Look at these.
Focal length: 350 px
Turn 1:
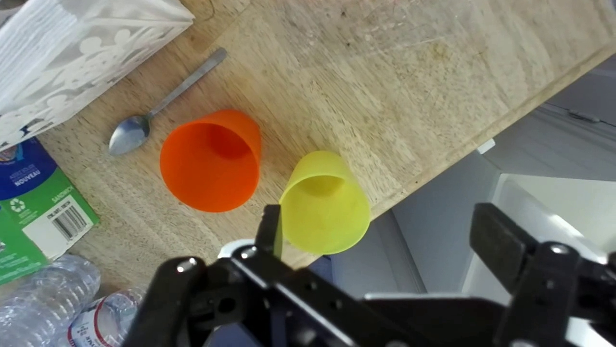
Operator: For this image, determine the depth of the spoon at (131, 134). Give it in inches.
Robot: 13
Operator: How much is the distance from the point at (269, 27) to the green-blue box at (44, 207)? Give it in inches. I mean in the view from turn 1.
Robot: 11
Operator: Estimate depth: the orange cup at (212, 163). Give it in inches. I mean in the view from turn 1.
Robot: 13
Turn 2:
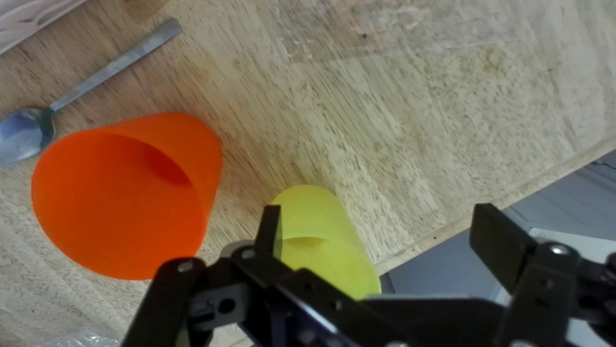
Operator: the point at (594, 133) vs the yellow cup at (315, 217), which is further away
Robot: point at (594, 133)
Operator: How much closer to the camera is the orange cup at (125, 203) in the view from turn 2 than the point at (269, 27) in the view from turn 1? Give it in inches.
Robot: 4
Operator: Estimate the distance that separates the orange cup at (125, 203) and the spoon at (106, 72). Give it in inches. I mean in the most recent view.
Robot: 3
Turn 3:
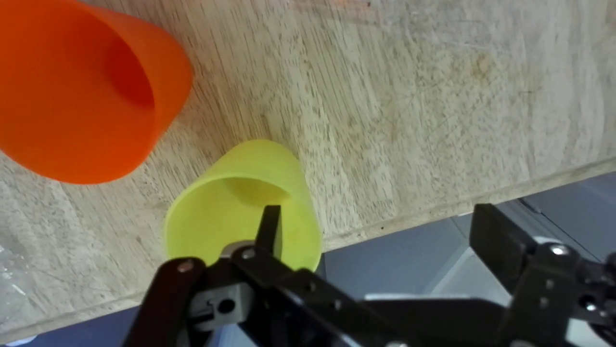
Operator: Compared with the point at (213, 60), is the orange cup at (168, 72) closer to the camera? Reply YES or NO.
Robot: YES.
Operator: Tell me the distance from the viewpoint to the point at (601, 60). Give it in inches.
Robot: 9
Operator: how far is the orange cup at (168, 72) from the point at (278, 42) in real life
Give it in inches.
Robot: 3
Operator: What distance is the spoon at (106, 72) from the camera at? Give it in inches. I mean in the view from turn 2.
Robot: 8
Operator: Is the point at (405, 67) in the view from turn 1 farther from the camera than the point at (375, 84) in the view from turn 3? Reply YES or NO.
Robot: YES.
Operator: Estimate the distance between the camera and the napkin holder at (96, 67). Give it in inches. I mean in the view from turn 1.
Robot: 9
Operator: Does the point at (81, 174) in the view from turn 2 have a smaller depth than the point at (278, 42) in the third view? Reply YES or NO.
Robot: YES.
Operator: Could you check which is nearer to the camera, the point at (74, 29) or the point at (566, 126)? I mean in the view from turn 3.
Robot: point at (74, 29)
